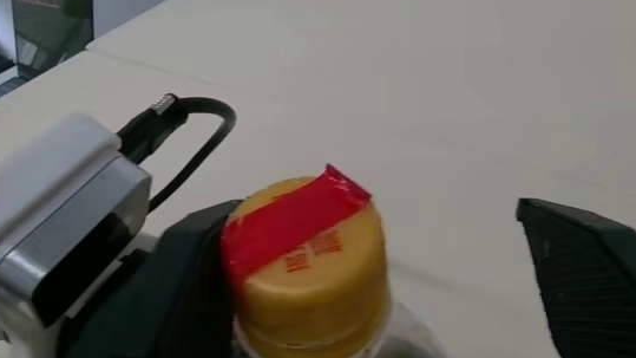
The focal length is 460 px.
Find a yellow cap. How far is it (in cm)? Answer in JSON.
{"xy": [313, 306], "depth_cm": 7.4}
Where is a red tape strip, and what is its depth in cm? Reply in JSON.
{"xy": [284, 223], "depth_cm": 8.0}
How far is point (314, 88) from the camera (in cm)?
44.9
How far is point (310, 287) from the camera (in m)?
0.074
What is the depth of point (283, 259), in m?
0.079
